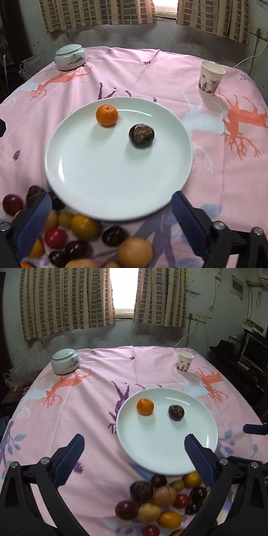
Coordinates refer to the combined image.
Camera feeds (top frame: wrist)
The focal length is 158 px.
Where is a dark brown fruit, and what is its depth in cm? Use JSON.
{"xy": [141, 135], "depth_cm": 26.7}
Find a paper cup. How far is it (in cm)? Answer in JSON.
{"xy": [211, 78], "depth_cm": 31.4}
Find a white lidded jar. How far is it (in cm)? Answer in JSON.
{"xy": [71, 57], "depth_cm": 51.3}
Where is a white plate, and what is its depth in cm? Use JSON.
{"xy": [89, 188], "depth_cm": 24.7}
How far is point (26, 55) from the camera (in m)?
1.302
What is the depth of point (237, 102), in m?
0.321
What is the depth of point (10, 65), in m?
1.262
